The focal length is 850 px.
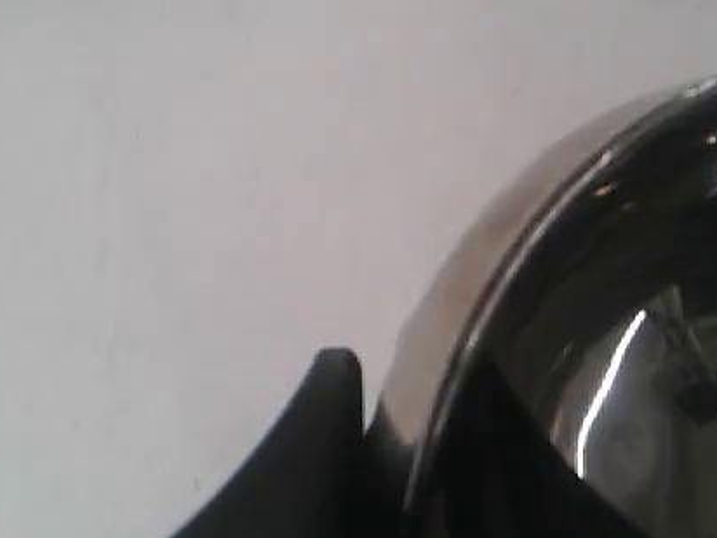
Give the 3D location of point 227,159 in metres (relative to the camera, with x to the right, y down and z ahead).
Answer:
(-0.032, -0.026, 0.206)

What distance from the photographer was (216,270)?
0.670 ft

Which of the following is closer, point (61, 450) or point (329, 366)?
point (329, 366)

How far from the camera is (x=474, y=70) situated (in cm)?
20.9

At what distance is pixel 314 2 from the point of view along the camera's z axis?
0.21 metres

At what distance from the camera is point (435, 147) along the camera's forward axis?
8.18 inches

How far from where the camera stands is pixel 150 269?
204mm

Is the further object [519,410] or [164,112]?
[164,112]

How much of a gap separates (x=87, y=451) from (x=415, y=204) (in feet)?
0.30

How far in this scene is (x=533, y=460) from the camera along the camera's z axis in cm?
8.8

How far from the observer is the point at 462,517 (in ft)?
0.29

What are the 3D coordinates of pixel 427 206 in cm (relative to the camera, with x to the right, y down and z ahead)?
(1.7, -1.5, 20.7)

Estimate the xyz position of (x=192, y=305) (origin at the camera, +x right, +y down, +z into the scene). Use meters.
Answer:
(-0.039, 0.008, 0.203)

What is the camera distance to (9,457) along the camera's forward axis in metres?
0.20

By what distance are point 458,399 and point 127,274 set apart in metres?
0.12

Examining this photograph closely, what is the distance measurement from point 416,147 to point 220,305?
0.06m

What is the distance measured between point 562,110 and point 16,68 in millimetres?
133

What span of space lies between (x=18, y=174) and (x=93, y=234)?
22 millimetres

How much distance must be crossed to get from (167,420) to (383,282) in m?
0.06

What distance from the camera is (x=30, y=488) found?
20.0 cm
